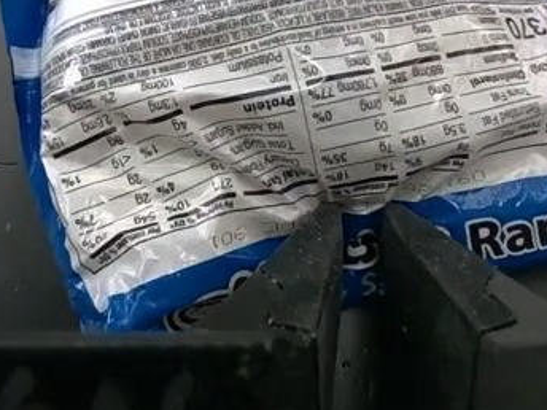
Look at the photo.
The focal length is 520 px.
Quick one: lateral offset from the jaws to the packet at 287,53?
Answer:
For the fingers to line up with the packet at 287,53, the hand should shift 0.6 inches left.
